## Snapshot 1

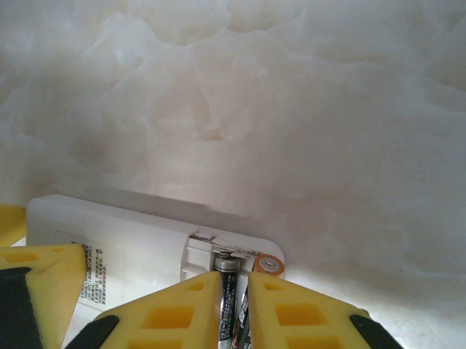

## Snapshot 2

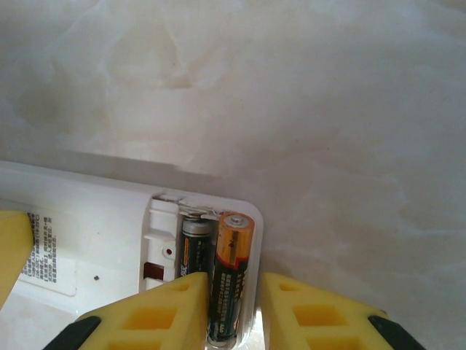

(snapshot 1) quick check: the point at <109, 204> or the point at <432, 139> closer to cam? The point at <432, 139>
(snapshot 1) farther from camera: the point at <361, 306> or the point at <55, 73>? The point at <55, 73>
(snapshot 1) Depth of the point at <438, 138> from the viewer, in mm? 93 millimetres
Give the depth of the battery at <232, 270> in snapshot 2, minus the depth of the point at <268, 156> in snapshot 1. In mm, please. -26 millimetres
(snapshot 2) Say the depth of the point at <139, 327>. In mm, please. 70 millimetres
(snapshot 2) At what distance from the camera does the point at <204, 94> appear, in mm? 101 millimetres
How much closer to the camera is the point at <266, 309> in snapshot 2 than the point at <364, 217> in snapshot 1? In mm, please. 23 millimetres
